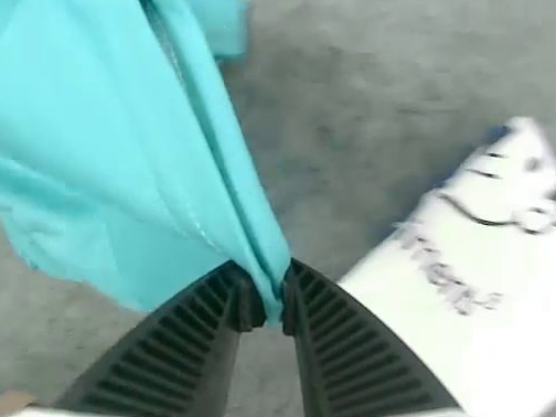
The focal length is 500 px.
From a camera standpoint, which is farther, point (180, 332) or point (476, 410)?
point (476, 410)

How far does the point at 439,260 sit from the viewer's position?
0.896 ft

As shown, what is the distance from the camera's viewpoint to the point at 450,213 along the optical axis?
0.268 m

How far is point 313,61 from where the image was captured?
0.289m

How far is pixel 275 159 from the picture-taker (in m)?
0.290

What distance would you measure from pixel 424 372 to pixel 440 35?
264 mm

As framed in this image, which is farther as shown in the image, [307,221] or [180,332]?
[307,221]

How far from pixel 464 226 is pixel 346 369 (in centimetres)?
20.1

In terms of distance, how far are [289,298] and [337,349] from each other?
0.025 meters

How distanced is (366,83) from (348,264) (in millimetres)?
111

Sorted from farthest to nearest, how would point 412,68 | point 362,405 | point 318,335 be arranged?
point 412,68 → point 318,335 → point 362,405

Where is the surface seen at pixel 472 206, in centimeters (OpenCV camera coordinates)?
(10.8, -0.1, 27.0)

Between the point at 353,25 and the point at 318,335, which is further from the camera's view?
the point at 353,25

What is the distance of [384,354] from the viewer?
0.314 ft

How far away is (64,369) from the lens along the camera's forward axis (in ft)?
0.905

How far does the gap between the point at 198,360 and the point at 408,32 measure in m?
0.261

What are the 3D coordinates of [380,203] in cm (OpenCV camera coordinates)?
(6.3, -0.3, 30.5)

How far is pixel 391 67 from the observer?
0.298 meters

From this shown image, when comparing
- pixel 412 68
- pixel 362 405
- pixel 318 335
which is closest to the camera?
pixel 362 405

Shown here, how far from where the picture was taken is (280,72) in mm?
286

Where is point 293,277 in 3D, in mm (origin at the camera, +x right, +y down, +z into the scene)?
(4, 17, 126)

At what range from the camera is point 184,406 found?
85 mm

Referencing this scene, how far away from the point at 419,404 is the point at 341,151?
0.225 meters
